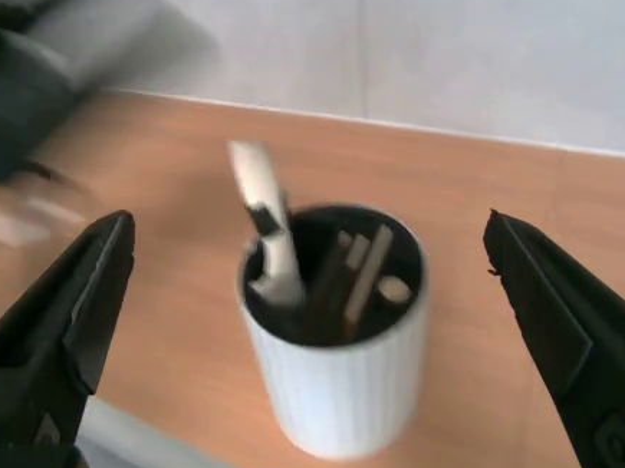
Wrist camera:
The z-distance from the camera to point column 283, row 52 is 805 mm.
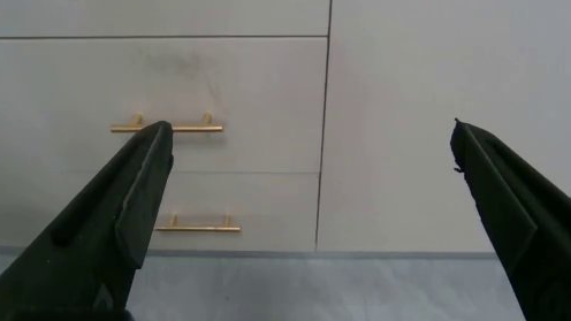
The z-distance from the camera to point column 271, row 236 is 671 mm.
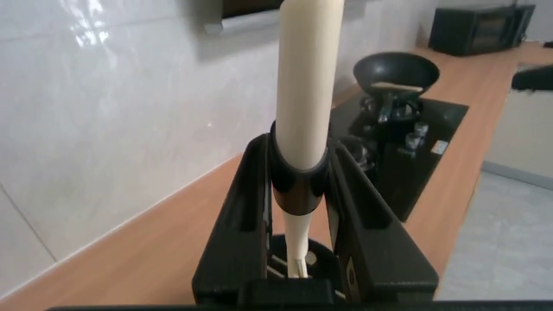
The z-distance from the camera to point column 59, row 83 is 473 mm.
